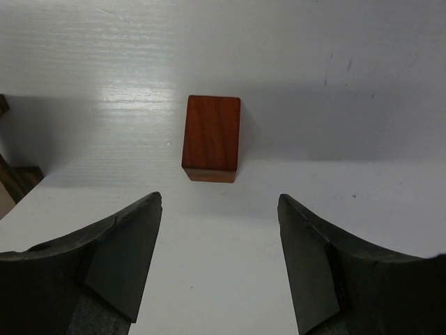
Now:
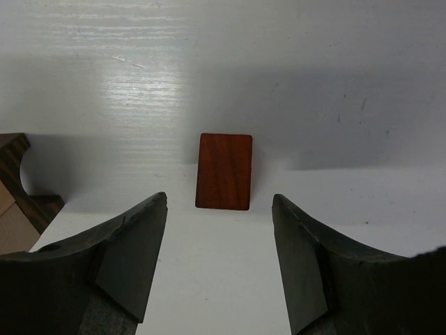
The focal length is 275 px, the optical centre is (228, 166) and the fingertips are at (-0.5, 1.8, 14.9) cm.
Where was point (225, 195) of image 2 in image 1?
[212, 156]
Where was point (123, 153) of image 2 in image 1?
[108, 118]
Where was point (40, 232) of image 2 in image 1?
[16, 201]
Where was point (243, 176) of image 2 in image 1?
[231, 137]
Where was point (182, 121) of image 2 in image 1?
[170, 82]
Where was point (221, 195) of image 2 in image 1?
[209, 155]
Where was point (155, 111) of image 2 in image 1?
[142, 71]
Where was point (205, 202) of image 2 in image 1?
[192, 161]
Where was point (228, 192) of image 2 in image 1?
[215, 153]
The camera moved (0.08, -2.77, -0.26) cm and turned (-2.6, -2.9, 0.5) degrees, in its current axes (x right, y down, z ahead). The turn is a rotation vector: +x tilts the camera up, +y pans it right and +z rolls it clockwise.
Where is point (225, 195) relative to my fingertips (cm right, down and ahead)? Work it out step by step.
Same point in image 1: (212, 156)
Lens distortion: small
With the camera's turn undone = (212, 156) rotated by (2.6, 2.9, -0.5) degrees = (226, 144)
Shift in y = 144 − 195 = -51 px
Pixels from centre = 144 − 166 = -22 px
Depth = (focal length × move down − pixels from centre × move ahead) / shift = (275 × (-2.77) − (-22) × (-0.26)) / (-51) = (-761.75 − 5.72) / (-51) = -767.47 / (-51) = 15.0 cm
Right of the camera = (x − centre x) × depth / focal length = (225 − 228) × 15.0 / 275 = -0.2 cm
Down from the camera = (y − centre y) × depth / focal length = (195 − 166) × 15.0 / 275 = 1.6 cm
From the fingertips = (right, down, depth) − fingertips = (-0.2, 1.6, 15.0) − (-0.5, 1.8, 14.9) = (0.3, -0.2, 0.1) cm
If I closed now, would that point be between the fingertips? yes
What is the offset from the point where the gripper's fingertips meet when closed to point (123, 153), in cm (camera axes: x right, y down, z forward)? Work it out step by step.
Same point in image 1: (108, 118)
Lens distortion: small
With the camera's turn undone = (108, 118) rotated by (2.6, 2.9, -0.5) degrees = (123, 107)
Shift in y = 107 − 153 = -46 px
Pixels from centre = 107 − 166 = -59 px
Depth = (focal length × move down − pixels from centre × move ahead) / shift = (275 × (-2.77) − (-59) × (-0.26)) / (-46) = (-761.75 − 15.34) / (-46) = -777.09 / (-46) = 16.9 cm
Right of the camera = (x − centre x) × depth / focal length = (123 − 228) × 16.9 / 275 = -6.5 cm
Down from the camera = (y − centre y) × depth / focal length = (153 − 166) × 16.9 / 275 = -0.8 cm
From the fingertips = (right, down, depth) − fingertips = (-6.5, -0.8, 16.9) − (-0.5, 1.8, 14.9) = (-6.0, -2.6, 2.0) cm
If I closed now, would that point be between the fingertips? no
